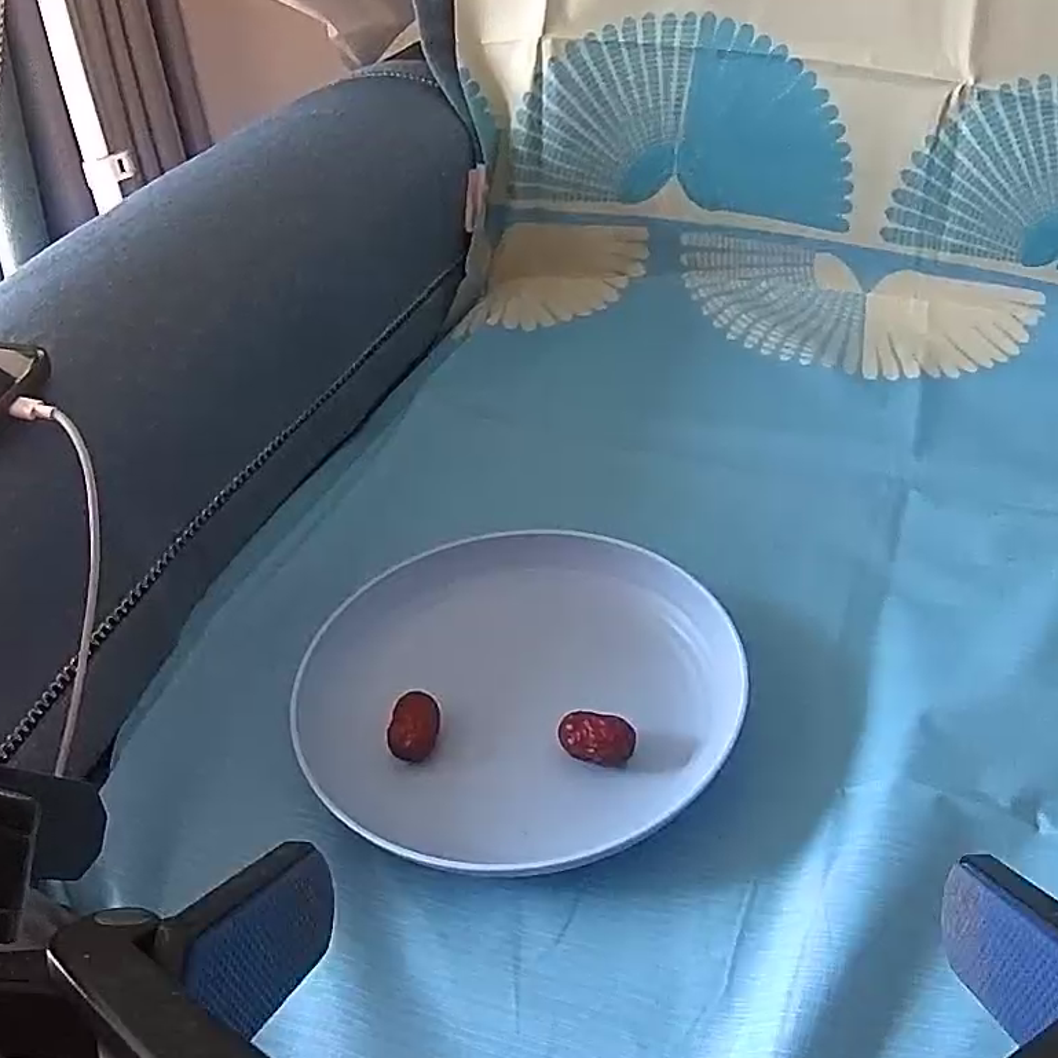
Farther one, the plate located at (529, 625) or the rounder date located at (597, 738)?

the plate

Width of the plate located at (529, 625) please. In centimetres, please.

about 19.7 cm

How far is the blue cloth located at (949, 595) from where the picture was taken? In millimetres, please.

about 501 mm

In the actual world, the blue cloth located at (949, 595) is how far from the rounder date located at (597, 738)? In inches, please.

about 7.9 in

